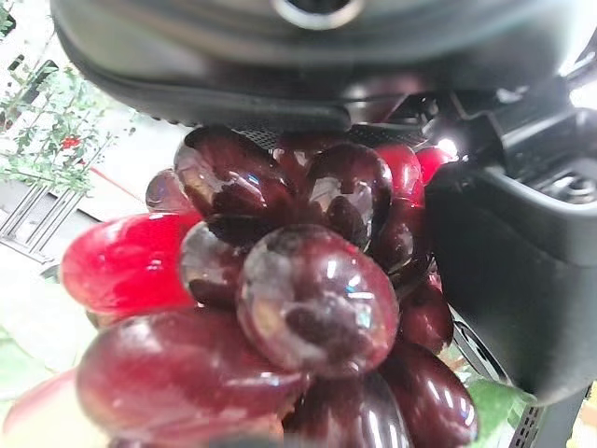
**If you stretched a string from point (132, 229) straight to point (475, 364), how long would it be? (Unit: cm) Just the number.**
9.5

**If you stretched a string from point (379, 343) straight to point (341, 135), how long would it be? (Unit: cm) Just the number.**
4.8

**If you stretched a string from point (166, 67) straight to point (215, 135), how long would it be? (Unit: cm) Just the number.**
1.7

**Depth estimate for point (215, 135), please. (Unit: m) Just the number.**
0.065

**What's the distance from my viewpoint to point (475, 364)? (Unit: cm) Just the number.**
8.1

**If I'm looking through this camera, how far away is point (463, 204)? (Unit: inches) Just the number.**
2.2

